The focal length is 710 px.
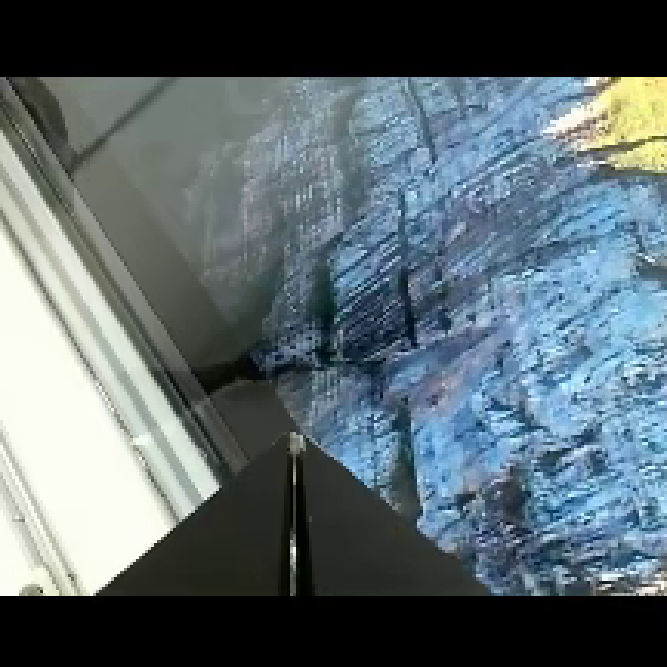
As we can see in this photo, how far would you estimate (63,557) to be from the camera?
1.644 feet

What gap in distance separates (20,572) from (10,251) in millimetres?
264

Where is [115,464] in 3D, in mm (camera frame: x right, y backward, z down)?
(-161, -512, 97)

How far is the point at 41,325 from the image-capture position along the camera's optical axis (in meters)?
0.56

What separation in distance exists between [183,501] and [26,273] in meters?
0.24

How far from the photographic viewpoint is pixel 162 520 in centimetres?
49.0

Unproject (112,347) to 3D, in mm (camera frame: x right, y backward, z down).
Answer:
(-172, -542, 11)

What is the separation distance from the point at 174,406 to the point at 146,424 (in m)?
0.03

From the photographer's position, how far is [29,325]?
0.56m

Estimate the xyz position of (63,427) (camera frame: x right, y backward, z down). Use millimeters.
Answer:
(-208, -532, 72)

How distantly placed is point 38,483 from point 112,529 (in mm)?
76

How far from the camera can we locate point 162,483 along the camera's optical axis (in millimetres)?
498

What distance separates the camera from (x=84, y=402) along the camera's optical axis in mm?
532

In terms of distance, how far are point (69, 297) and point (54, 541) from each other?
193 millimetres

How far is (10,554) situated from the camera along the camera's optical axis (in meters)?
0.51

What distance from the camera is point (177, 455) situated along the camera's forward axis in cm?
49.9

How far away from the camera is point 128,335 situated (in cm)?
54.4

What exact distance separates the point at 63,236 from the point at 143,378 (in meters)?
0.16
